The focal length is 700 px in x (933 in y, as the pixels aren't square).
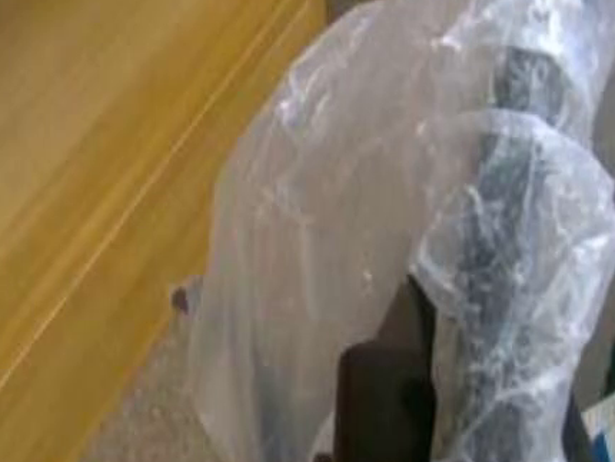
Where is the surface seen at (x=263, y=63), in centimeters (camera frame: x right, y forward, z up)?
(-2.9, 51.0, 8.7)

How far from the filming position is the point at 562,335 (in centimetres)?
9.6

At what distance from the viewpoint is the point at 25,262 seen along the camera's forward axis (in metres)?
0.430

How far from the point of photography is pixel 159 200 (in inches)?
18.04

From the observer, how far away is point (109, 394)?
461mm

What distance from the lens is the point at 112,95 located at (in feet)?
1.607

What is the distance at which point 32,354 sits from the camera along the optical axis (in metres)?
0.404

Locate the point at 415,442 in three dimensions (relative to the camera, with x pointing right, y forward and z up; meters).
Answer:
(0.017, 0.107, -0.025)

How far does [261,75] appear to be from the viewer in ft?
1.672

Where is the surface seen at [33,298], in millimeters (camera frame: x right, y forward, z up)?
(-157, 417, -30)

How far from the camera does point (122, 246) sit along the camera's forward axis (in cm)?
44.2

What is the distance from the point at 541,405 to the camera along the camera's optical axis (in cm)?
9.3
